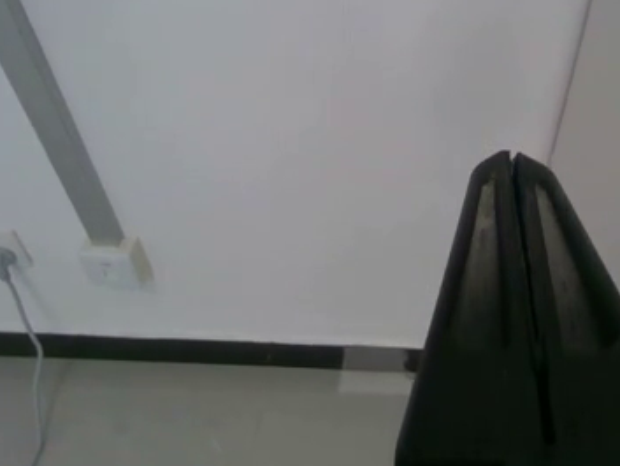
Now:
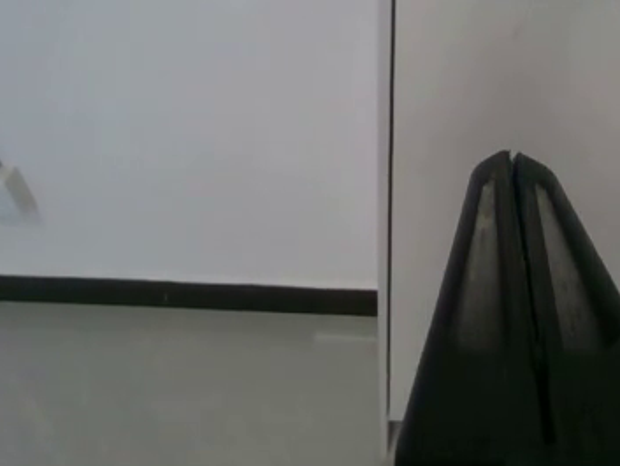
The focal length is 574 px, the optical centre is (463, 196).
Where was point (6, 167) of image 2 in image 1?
[128, 239]
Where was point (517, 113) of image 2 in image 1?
out of view
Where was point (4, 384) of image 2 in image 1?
[117, 451]
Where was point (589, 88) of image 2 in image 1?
out of view
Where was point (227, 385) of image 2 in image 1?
[341, 451]
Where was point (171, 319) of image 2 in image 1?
[276, 378]
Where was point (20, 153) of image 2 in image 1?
[146, 226]
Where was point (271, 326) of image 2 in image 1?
[378, 385]
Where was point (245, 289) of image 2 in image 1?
[354, 349]
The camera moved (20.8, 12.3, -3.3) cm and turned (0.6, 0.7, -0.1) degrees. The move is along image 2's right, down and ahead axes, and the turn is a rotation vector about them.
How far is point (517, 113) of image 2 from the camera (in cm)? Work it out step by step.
In image 1: out of view, so can't triangulate
Estimated depth: about 48.7 cm
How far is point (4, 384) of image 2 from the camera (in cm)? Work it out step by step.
In image 1: (117, 451)
Lens distortion: too large to triangulate
Estimated depth: about 103.3 cm
